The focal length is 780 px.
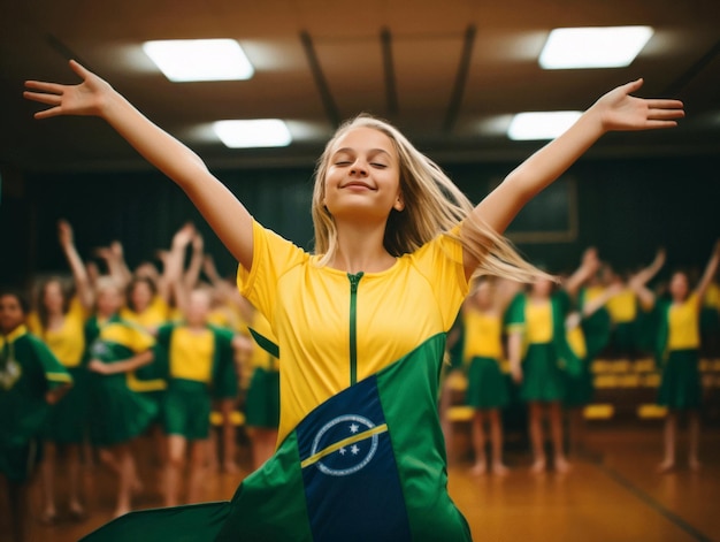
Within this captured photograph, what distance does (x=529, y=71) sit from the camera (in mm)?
5883

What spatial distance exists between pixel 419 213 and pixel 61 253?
9.17 meters

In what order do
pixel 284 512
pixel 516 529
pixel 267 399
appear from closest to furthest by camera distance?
1. pixel 284 512
2. pixel 516 529
3. pixel 267 399

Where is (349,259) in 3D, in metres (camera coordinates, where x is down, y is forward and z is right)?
(-0.02, 1.59, -0.02)

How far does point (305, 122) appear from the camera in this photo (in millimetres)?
7227

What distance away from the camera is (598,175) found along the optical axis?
33.0 feet

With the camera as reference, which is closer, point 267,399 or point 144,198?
point 267,399

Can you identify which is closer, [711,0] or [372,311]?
[372,311]

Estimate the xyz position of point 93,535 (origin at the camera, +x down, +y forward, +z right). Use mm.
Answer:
(509, 1508, -513)

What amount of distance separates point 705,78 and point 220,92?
141 inches

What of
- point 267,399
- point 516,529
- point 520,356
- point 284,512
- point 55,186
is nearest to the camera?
point 284,512

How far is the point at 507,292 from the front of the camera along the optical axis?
657cm

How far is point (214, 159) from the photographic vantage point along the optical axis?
329 inches

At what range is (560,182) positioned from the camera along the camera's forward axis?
1014cm

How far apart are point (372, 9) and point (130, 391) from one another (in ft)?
9.19

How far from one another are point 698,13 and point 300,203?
6.01 metres

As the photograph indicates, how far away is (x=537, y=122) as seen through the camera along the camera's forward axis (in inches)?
276

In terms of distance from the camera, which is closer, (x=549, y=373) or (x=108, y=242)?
(x=549, y=373)

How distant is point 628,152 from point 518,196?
8.97 m

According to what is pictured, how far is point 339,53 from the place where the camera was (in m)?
5.55

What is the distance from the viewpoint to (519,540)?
3848 millimetres

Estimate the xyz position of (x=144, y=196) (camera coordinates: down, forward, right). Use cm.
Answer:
(-94, 984, -271)

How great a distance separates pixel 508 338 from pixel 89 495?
138 inches
